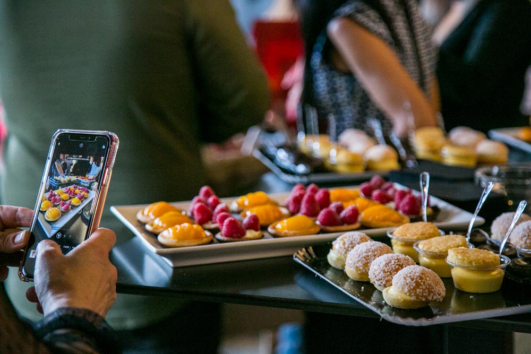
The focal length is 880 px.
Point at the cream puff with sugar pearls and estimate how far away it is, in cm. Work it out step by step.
Pixel: (414, 288)
Edges: (382, 294), (443, 283)
Size in pixels = √((443 - 382)² + (294 - 283)²) = 62 px
Real size ≈ 6.7 cm
Distance = focal length × real size / size in pixels = 880 × 6.7 / 62 = 95.1 cm
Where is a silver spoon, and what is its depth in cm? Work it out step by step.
Pixel: (479, 207)
Edges: (466, 240), (491, 181)
Size in pixels = √((491 - 466)² + (240 - 181)²) = 64 px
Real size ≈ 8.2 cm
Distance = focal length × real size / size in pixels = 880 × 8.2 / 64 = 112.7 cm
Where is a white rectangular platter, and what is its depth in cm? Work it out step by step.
Pixel: (264, 243)
Edges: (145, 243), (482, 222)
Size in pixels = √((482 - 145)² + (243 - 222)²) = 338 px
Real size ≈ 43.4 cm
Distance = focal length × real size / size in pixels = 880 × 43.4 / 338 = 113.0 cm
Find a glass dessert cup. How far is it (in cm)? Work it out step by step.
Pixel: (479, 277)
Edges: (453, 279), (504, 274)
Size in pixels = √((504 - 453)² + (279 - 274)²) = 51 px
Real size ≈ 5.8 cm
Distance = focal length × real size / size in pixels = 880 × 5.8 / 51 = 100.1 cm
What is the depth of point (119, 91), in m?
1.458
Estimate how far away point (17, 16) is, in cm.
143.0
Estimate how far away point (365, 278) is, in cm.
102.0
